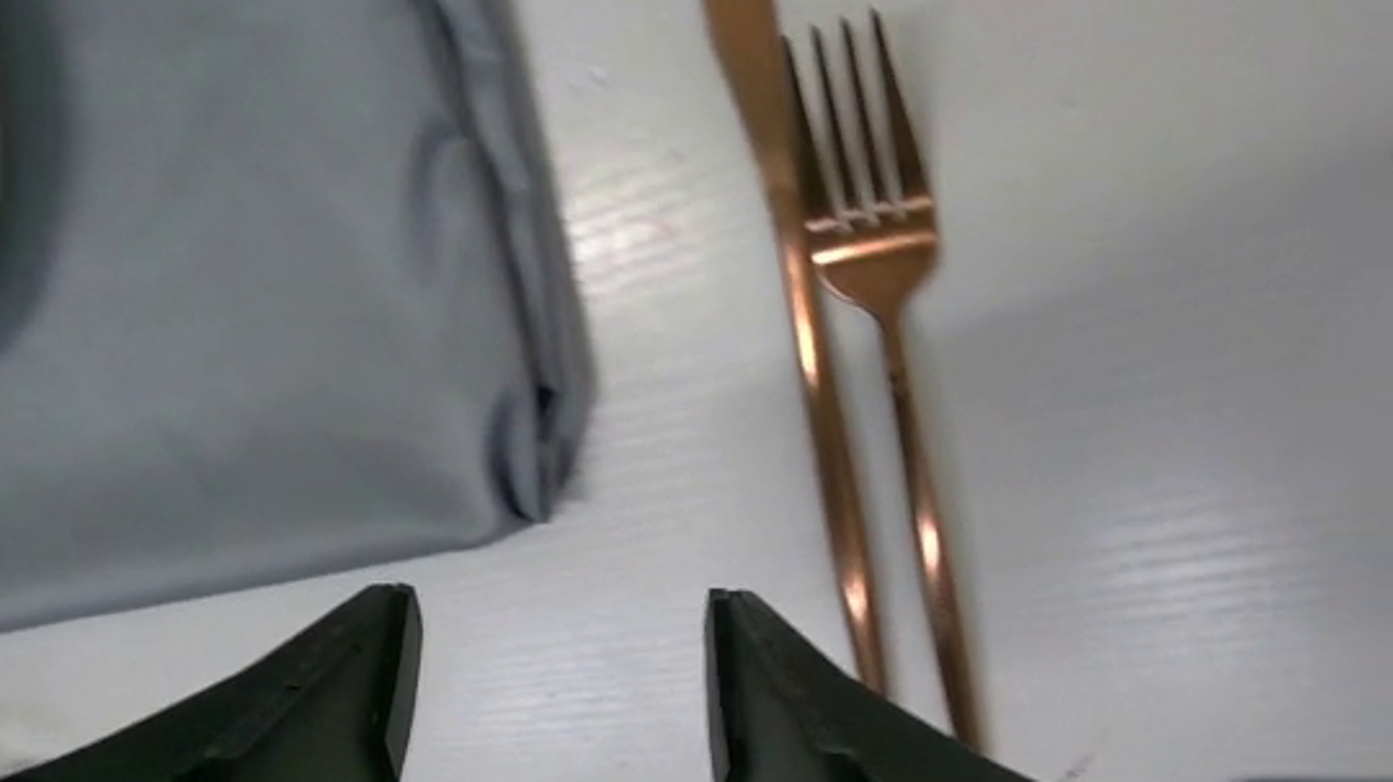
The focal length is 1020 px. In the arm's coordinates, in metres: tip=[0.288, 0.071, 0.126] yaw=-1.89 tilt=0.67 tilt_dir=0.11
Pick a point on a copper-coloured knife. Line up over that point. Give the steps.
Copper-coloured knife: at (793, 254)
Going straight down, the gripper lands at: (716, 448)
Error right in the picture ≈ 0.016 m
Error up in the picture ≈ 0.047 m
Picture right, in the arm's axes = (cos(yaw), sin(yaw)) = (cos(-1.89), sin(-1.89)) = (-0.314, -0.949)
Picture up, in the arm's axes = (-sin(yaw), cos(yaw)) = (0.949, -0.314)
Move = error right × picture right + error up × picture up = 0.016 × (-0.314, -0.949) + 0.047 × (0.949, -0.314) = (0.040, -0.030) m
Target = tip + move = (0.288, 0.071) + (0.040, -0.030) = (0.328, 0.041) m
Distance to move = √(0.040² + (-0.030)²) = 0.050 m
Lined up before the move (within 0.02 m)? 0.050 ≥ 0.02, so no
